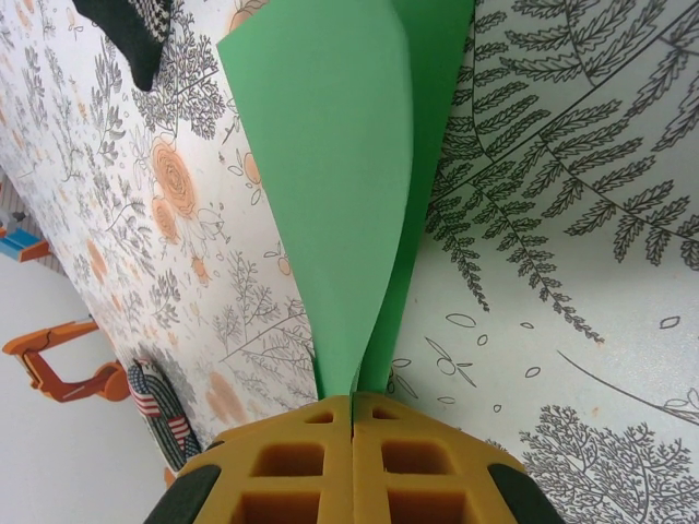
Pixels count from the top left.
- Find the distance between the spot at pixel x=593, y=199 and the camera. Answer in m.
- ~0.087 meters
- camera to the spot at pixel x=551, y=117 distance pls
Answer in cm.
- ~8.6 centimeters
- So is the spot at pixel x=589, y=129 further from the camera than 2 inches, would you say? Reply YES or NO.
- YES
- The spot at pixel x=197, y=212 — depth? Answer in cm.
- ~22.0 centimeters
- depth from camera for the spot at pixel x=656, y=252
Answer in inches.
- ~3.3 inches
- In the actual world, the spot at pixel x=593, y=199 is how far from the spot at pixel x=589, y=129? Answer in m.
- ~0.014 meters
